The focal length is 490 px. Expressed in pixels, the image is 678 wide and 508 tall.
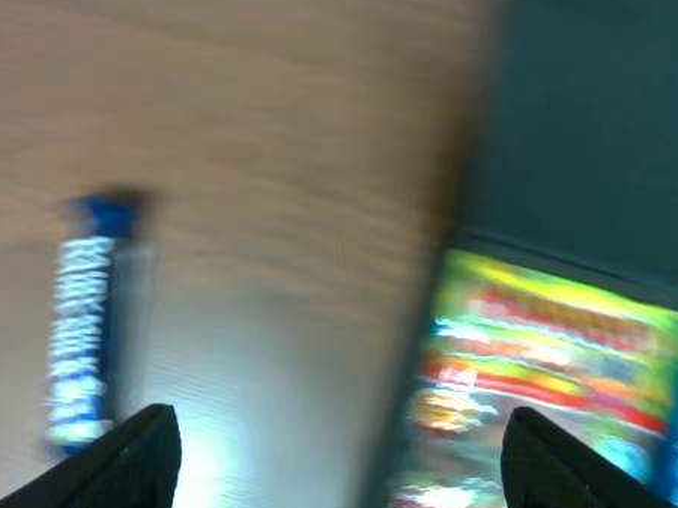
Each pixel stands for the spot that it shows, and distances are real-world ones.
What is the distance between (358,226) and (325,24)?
12.3cm

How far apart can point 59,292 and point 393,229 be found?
201 millimetres

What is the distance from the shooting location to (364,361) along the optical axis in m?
0.281

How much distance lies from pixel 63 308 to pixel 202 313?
83mm

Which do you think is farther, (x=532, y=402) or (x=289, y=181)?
(x=289, y=181)

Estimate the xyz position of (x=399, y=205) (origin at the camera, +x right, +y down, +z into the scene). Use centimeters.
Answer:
(3.5, -2.8, 28.6)

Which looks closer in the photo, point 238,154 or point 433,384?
point 433,384

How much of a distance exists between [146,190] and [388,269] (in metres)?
0.150

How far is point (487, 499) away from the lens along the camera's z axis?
0.838 ft

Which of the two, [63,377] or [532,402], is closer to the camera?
[532,402]

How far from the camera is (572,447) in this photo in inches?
2.93

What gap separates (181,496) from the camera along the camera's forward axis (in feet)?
0.914

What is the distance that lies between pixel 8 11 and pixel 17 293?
0.173 meters

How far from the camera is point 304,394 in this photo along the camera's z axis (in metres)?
0.281

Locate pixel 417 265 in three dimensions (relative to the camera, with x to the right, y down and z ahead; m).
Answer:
(0.045, 0.007, 0.284)

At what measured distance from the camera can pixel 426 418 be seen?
26.4 centimetres

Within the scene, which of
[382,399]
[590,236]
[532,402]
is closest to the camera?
[590,236]

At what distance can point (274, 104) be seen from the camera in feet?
0.955

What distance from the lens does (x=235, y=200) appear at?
288 millimetres

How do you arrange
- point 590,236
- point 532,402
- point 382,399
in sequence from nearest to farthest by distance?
point 590,236 → point 532,402 → point 382,399

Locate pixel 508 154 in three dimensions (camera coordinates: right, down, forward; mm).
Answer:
(78, -46, 225)

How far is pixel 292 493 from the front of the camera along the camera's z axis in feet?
0.911

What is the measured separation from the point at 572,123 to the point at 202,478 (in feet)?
0.910
